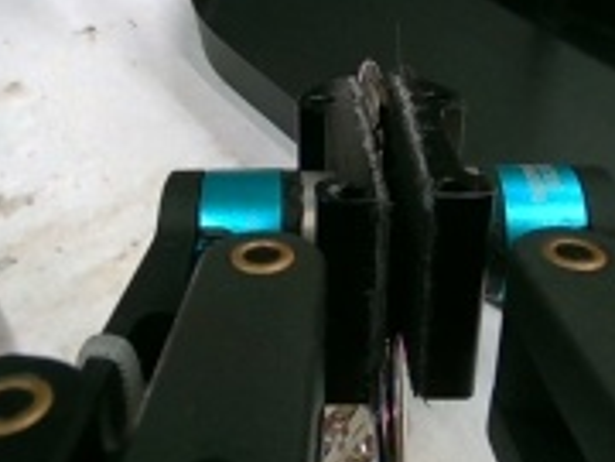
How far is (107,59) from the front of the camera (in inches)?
14.28

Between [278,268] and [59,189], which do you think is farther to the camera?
[59,189]

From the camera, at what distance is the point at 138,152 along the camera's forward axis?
32.1 cm

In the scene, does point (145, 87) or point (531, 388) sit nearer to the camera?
point (531, 388)

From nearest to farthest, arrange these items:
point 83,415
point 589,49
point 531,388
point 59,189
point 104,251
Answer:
point 83,415
point 531,388
point 104,251
point 59,189
point 589,49

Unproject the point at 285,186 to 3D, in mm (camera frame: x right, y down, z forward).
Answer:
(-3, -5, 90)

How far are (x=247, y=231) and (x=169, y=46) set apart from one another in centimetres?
30.1

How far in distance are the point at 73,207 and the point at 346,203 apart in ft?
0.801

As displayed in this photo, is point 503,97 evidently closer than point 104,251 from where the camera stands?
No

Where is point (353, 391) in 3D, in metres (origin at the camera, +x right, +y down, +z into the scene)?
(0.005, 0.019, 0.089)

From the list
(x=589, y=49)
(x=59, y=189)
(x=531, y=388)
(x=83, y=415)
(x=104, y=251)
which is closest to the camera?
(x=83, y=415)

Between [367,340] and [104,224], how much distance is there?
0.755 feet

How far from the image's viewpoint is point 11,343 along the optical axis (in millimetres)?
268

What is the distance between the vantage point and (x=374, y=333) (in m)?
0.087

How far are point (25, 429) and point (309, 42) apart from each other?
12.53 inches

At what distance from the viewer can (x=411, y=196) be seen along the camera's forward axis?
88mm

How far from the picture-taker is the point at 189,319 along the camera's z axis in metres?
0.066

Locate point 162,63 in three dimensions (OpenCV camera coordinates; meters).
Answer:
(-0.070, -0.081, 0.357)

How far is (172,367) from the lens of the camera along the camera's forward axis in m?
0.060

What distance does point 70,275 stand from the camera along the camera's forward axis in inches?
11.21

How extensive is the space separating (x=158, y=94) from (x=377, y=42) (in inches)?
4.19

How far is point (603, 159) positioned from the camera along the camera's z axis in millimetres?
296
